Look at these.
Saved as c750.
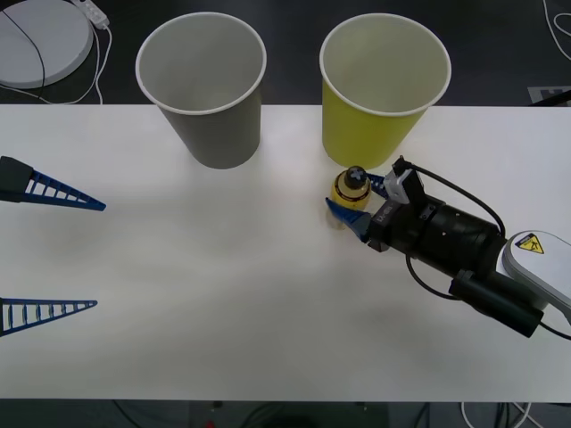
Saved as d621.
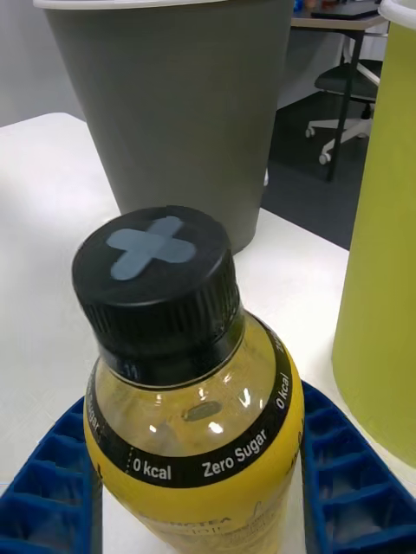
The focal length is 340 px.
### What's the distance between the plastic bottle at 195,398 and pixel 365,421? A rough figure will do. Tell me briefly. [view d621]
Roughly 20 centimeters.

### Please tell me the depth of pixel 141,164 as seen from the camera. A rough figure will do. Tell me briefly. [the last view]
I'd estimate 28 centimeters.

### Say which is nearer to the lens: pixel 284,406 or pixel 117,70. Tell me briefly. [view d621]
Pixel 284,406, I think.

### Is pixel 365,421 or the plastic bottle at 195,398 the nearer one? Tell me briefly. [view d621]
The plastic bottle at 195,398 is in front.

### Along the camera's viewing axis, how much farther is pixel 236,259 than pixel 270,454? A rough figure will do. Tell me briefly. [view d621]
29 centimeters, approximately.

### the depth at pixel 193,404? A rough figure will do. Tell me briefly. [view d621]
It's roughly 9 centimeters from the lens.

